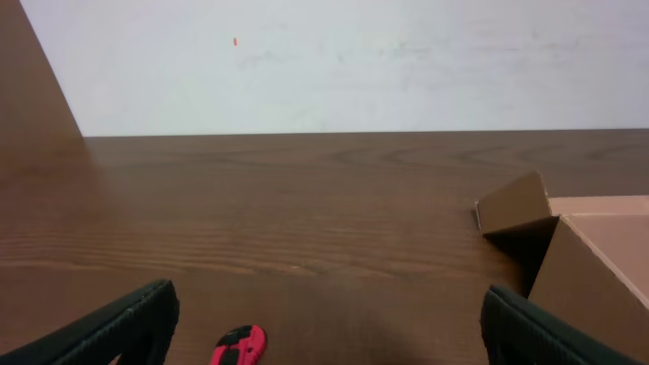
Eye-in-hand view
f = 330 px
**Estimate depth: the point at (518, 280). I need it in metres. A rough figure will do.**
about 0.30 metres

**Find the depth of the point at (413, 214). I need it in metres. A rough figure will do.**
about 0.40 metres

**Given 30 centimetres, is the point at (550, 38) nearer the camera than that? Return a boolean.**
false

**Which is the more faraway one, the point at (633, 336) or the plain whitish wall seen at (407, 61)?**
the plain whitish wall seen at (407, 61)

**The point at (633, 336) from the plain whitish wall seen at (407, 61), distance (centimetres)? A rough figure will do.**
about 46 centimetres

